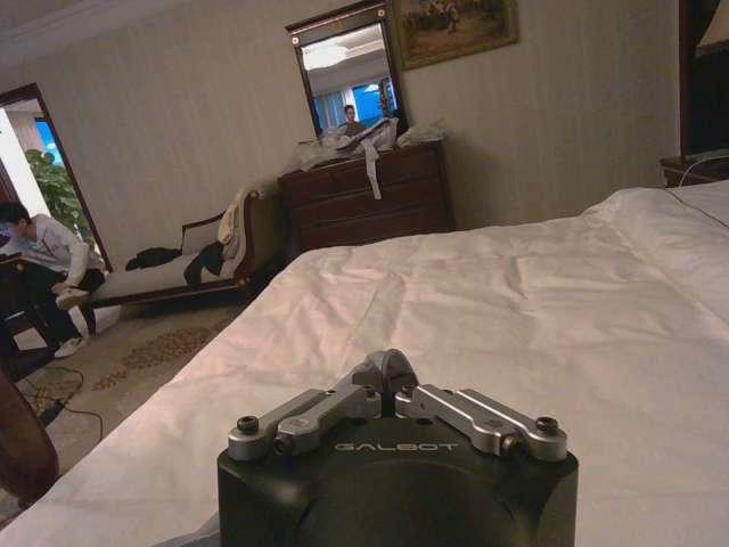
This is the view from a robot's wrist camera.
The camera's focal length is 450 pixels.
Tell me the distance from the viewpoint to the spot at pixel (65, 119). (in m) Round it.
3.98 m

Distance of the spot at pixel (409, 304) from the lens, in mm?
1069 mm

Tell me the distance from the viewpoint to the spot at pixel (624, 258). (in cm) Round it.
105 cm

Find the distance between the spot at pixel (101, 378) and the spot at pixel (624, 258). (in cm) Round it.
289 cm

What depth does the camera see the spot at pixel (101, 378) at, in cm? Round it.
276 cm

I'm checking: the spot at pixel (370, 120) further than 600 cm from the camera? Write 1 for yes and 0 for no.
0

